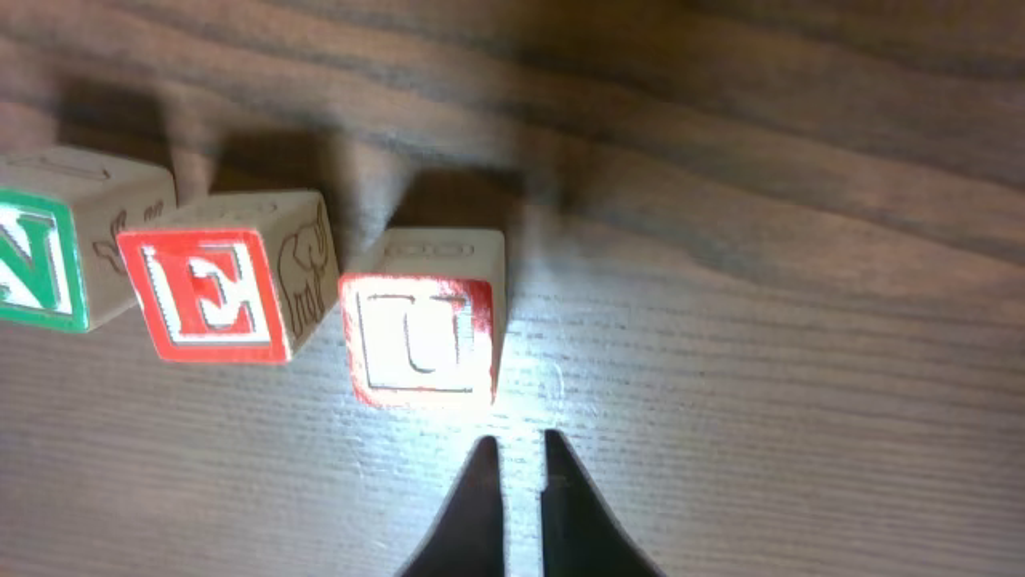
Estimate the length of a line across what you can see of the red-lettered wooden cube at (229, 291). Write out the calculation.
True size ≈ 3.7 cm
Edge pixels: (224, 196), (234, 361)
Size in the image = √((234 - 224)² + (361 - 196)²) = 165 px
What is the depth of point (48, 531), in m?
0.18
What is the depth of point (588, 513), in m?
0.07
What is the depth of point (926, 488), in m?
0.14
